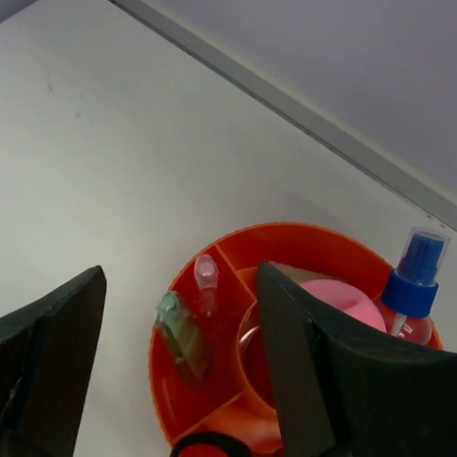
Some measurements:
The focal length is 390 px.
(1) Which direction, as seen by the camera, would carry the black scissors handle near (213, 441) toward the blue-capped spray bottle near (412, 285) rather than away from it: left or right? Format: JSON
Solution: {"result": "right"}
(2) Shifting the gripper to the camera's right: is that moving closer to the blue-capped spray bottle near (412, 285)? Format: JSON
Solution: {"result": "yes"}
